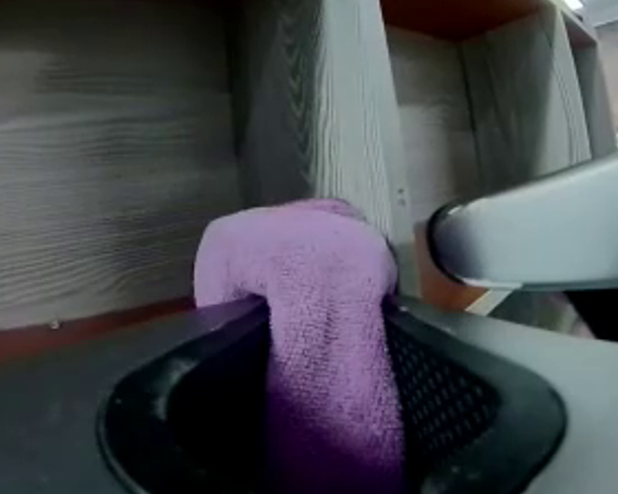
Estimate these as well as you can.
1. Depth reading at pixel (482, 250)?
8.5 cm
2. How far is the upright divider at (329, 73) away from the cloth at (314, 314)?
9.1 cm
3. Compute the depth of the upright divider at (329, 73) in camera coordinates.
12.0 cm
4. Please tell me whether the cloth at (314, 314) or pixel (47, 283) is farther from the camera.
pixel (47, 283)
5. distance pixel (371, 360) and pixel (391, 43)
29.6 cm
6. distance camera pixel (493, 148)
36.1 cm
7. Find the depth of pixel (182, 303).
20.9 cm
